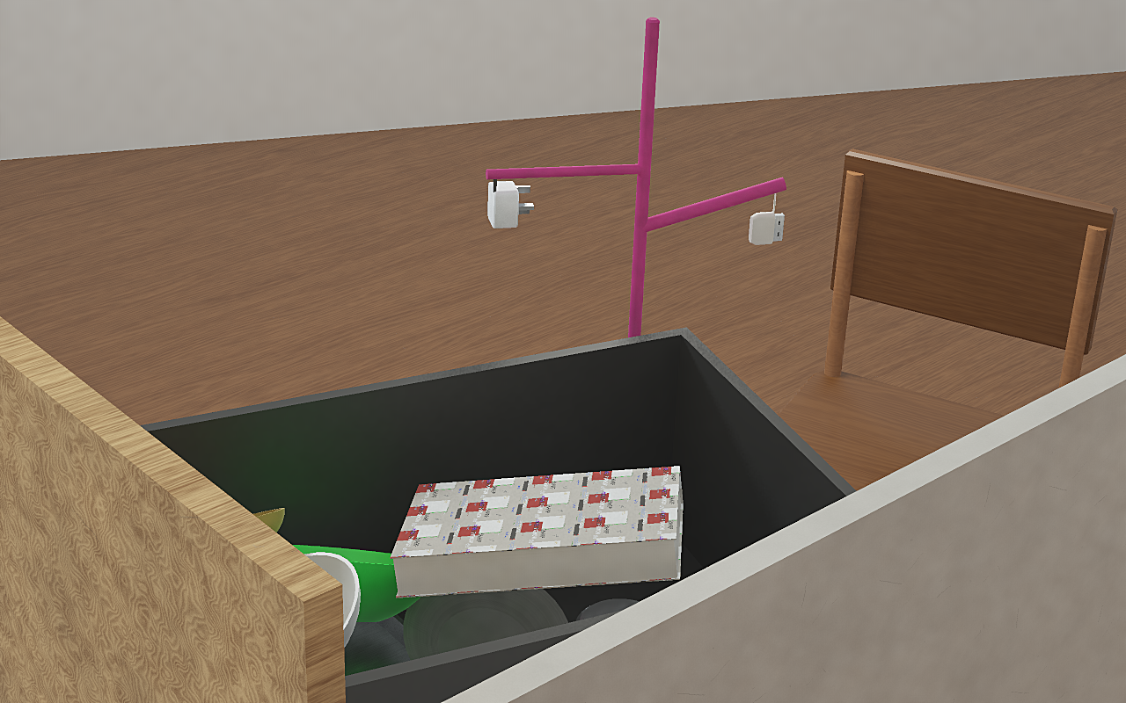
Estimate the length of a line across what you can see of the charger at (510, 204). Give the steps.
Actual size ~ 4.4 cm
Edges: (510, 181), (510, 227)
Size in the image = 227 - 181 = 46 px
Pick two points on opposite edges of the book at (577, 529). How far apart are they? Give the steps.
Actual size ~ 23.2 cm
Edges: (396, 543), (682, 522)
Size in the image = sqrt((682 - 396)**2 + (543 - 522)**2) = 287 px
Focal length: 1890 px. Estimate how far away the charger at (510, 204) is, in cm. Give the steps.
Distance from the camera = focal length * actual size / size in the image = 1890 * 4.4 / 46 = 180.8 cm
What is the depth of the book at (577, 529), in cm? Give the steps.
Distance from the camera = focal length * actual size / size in the image = 1890 * 23.2 / 287 = 152.8 cm
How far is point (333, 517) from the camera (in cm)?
172.6
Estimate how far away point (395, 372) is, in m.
4.024
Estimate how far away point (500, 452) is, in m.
1.770
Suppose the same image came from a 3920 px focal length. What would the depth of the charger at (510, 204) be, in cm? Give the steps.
Distance from the camera = focal length * actual size / size in the image = 3920 * 4.4 / 46 = 375.0 cm
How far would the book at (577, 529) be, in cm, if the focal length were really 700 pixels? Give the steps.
Distance from the camera = focal length * actual size / size in the image = 700 * 23.2 / 287 = 56.6 cm
